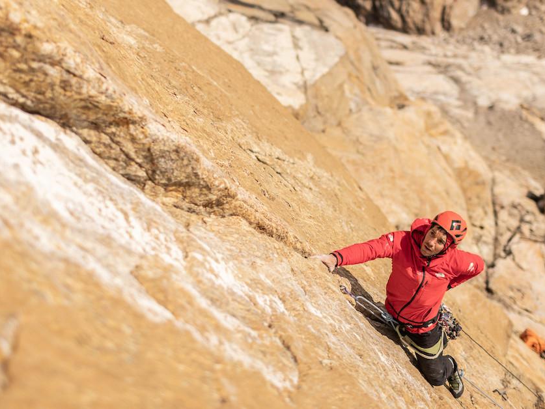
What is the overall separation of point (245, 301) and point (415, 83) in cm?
2577

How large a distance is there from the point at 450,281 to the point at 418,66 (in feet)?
86.5

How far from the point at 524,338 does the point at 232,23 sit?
1151cm

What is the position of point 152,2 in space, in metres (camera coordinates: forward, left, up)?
(7.38, 2.14, 3.60)

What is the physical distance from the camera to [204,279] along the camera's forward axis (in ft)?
11.0

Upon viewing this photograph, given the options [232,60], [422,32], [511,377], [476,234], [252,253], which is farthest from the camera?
[422,32]

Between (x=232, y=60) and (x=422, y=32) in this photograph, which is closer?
(x=232, y=60)

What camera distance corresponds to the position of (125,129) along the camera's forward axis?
3.65 m

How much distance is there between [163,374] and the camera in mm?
2382

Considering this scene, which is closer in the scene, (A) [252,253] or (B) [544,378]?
(A) [252,253]

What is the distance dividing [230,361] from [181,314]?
47 cm

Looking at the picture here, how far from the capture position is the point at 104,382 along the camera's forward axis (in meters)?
2.08

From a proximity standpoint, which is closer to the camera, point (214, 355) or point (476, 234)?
point (214, 355)

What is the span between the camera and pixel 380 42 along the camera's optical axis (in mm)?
32268

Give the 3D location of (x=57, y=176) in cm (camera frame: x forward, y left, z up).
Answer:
(290, 151, 19)

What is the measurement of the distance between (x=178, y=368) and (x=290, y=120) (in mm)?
7129

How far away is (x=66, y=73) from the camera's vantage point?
3.18 m

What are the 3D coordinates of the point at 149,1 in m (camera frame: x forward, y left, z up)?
(7.25, 2.16, 3.55)

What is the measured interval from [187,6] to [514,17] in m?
33.7

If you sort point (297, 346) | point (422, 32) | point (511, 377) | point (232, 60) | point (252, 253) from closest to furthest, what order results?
1. point (297, 346)
2. point (252, 253)
3. point (511, 377)
4. point (232, 60)
5. point (422, 32)

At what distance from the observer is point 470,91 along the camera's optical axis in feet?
85.4

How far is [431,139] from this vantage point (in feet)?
50.2

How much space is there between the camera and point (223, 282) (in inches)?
138
